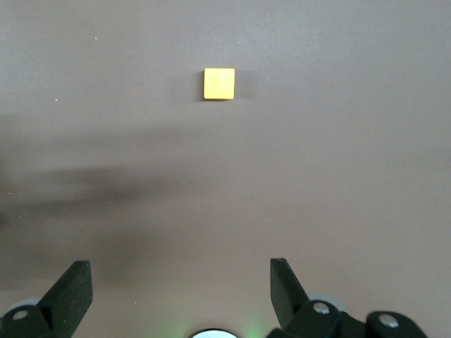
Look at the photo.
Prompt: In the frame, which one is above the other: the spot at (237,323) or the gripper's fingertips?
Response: the gripper's fingertips

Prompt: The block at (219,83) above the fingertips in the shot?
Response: yes

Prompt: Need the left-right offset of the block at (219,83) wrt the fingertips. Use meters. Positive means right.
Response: 0.045

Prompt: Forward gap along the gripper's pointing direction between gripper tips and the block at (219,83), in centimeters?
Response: 36.5

